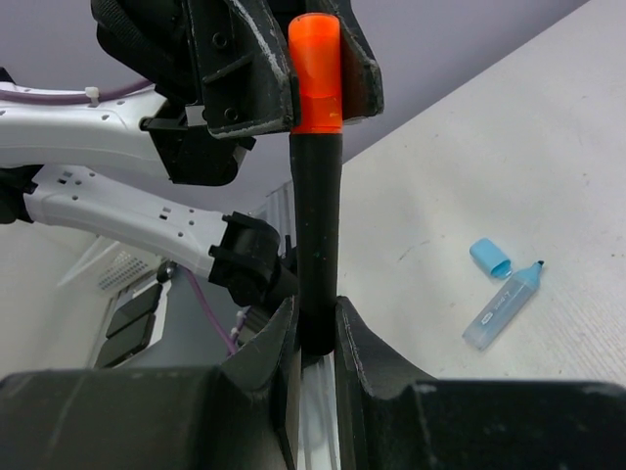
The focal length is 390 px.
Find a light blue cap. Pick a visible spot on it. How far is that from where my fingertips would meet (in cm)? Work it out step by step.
Where the fingertips would meet: at (317, 287), depth: about 14.9 cm
Light blue cap: at (490, 258), depth: about 37.8 cm
Forward = object depth - fingertip depth = 37.8 - 14.9 = 22.9 cm
Right of the fingertips: about 16.9 cm
Down from the fingertips: about 0.0 cm
Distance = sqrt(forward^2 + right^2 + down^2) = sqrt(22.9^2 + 16.9^2 + 0.0^2) = 28.5 cm
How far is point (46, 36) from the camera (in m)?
0.549
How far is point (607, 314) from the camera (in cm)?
30.5
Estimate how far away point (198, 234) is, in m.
0.415
